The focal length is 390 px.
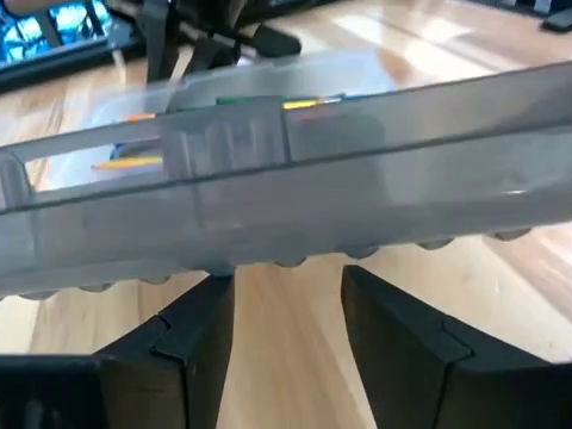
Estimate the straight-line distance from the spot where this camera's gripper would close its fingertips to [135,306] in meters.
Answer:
0.110

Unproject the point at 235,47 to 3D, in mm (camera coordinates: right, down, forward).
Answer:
(-42, -138, 317)

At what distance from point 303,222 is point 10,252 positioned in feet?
0.231

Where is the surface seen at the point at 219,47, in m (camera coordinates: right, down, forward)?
(-0.055, -0.138, 0.316)

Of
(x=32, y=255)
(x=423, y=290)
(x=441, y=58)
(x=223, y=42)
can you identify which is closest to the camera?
(x=32, y=255)

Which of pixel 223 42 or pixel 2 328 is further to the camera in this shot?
pixel 223 42

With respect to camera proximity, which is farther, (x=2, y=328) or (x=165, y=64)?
(x=165, y=64)

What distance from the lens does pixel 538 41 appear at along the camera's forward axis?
1.175 feet

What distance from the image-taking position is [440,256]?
18.6 cm

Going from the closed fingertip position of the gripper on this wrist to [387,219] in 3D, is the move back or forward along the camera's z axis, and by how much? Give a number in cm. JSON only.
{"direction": "back", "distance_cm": 1.8}

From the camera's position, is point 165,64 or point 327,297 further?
point 165,64

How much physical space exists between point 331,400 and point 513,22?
42.5cm

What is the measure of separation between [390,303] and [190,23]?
1.035 ft

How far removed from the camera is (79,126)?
362mm

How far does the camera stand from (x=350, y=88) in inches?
13.38

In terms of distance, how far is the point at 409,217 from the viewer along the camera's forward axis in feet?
0.300

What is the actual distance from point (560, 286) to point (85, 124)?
387mm

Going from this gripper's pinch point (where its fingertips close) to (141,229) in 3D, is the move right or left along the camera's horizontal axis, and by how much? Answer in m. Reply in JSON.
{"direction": "left", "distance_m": 0.035}

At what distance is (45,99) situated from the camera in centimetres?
44.0

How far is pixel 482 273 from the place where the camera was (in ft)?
0.578

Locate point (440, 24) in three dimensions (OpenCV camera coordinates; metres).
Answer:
(0.166, -0.206, 0.432)

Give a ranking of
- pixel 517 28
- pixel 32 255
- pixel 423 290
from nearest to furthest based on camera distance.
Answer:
pixel 32 255 → pixel 423 290 → pixel 517 28

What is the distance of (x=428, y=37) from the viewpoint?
409 millimetres

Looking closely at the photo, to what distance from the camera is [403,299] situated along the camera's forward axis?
3.30 inches

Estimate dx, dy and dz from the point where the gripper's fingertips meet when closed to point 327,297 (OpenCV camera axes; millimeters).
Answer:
(17, 17, 67)

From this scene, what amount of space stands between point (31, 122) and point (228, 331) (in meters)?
0.418

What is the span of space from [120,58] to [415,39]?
36.3 cm
